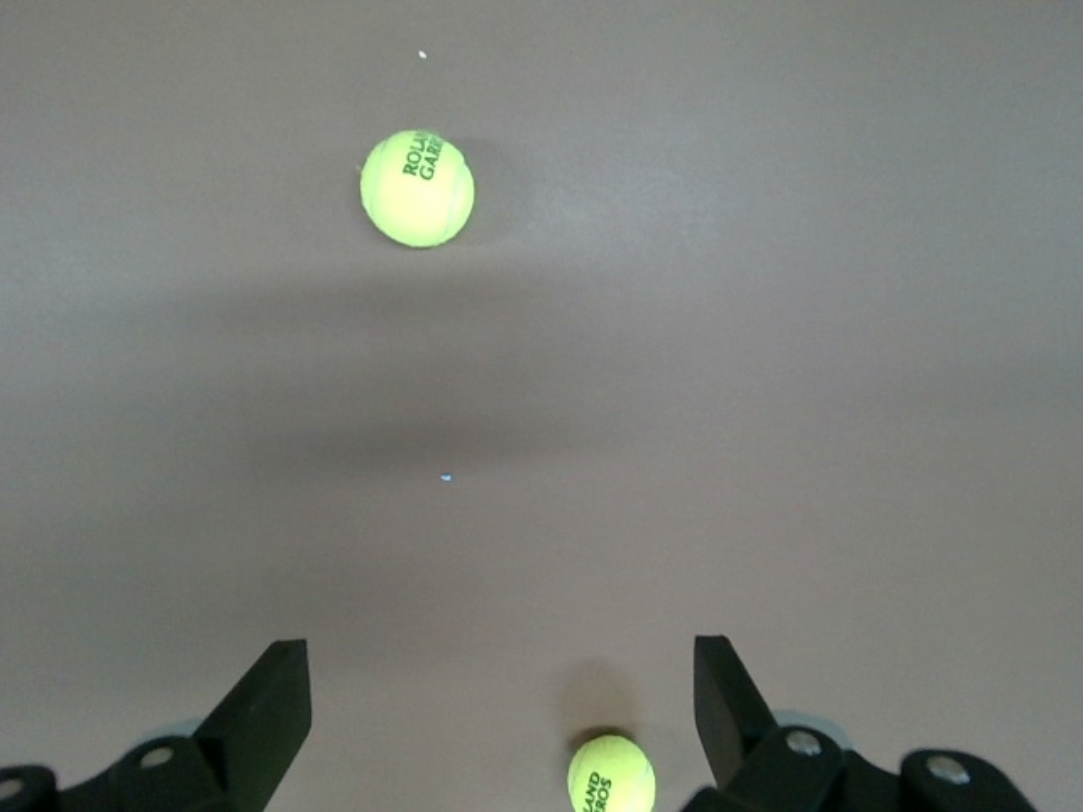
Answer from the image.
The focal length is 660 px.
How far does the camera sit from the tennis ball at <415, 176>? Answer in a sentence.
Along the camera's viewing axis, the tennis ball at <415, 176> is 37.4 cm out.
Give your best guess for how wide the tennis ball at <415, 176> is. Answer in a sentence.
Edge to edge, the tennis ball at <415, 176> spans 6.6 cm.
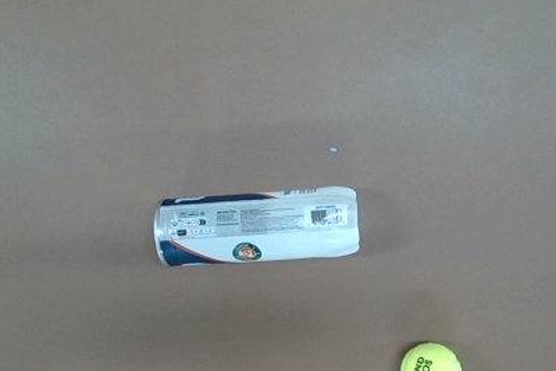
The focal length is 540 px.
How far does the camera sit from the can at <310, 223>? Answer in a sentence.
Along the camera's viewing axis, the can at <310, 223> is 54.6 cm out.
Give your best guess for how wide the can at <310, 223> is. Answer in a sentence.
Edge to edge, the can at <310, 223> spans 6.9 cm.
